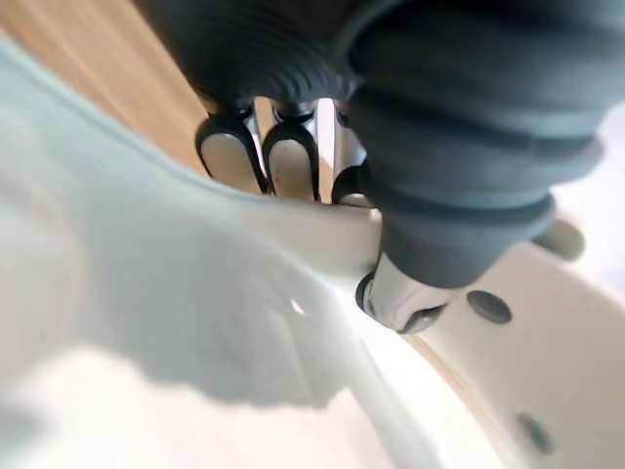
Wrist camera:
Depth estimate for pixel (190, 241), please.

14.2cm

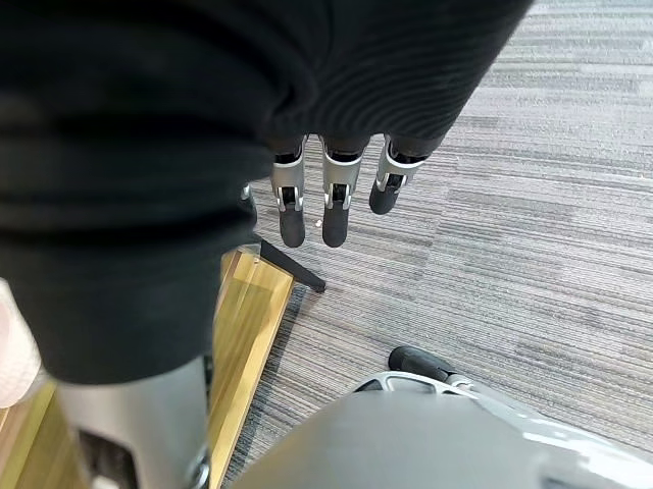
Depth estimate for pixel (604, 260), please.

48.0cm

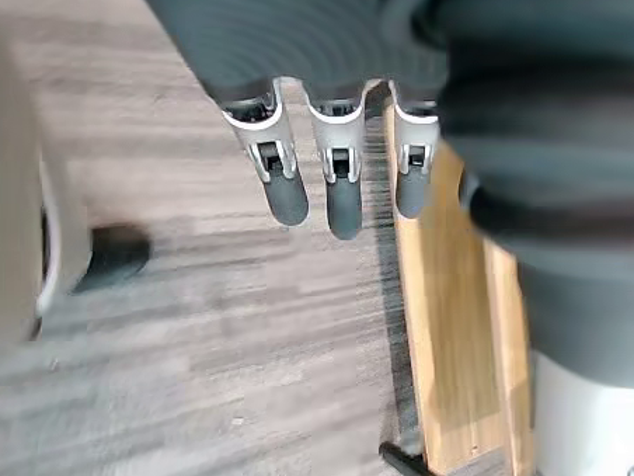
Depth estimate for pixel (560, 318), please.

5.7cm

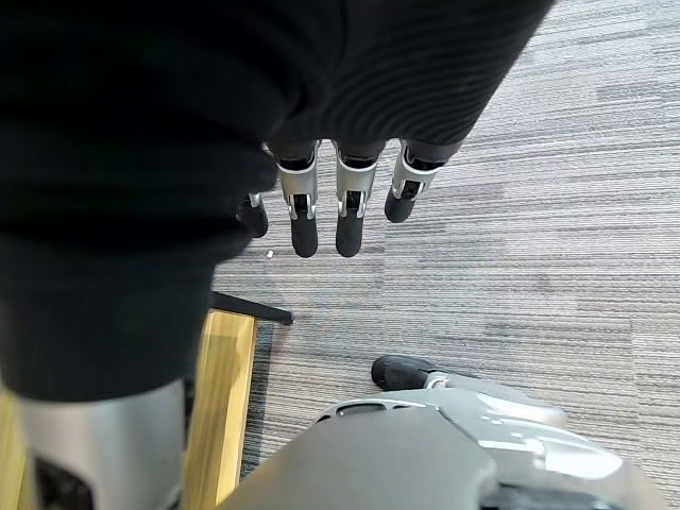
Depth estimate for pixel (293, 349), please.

62.4cm

